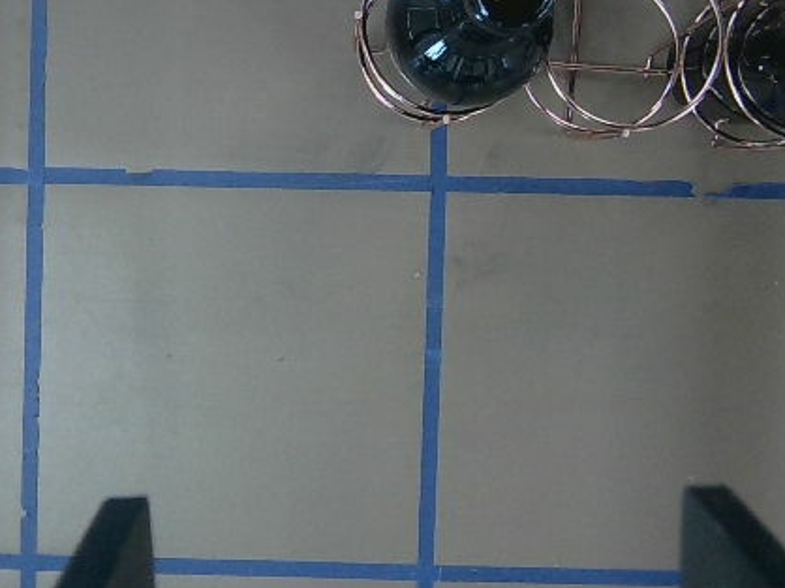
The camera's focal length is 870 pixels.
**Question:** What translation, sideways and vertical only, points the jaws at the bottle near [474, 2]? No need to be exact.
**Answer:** Jog 3 cm right and 11 cm up.

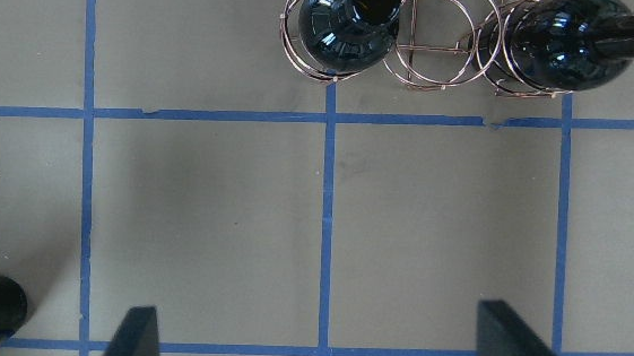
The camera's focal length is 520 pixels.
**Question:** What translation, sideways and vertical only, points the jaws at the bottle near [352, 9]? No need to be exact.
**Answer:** Jog 3 cm right and 11 cm up.

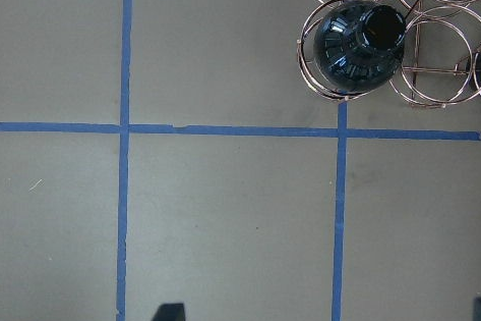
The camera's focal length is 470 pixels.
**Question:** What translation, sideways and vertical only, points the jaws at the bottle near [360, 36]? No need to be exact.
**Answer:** Jog 3 cm right and 11 cm up.

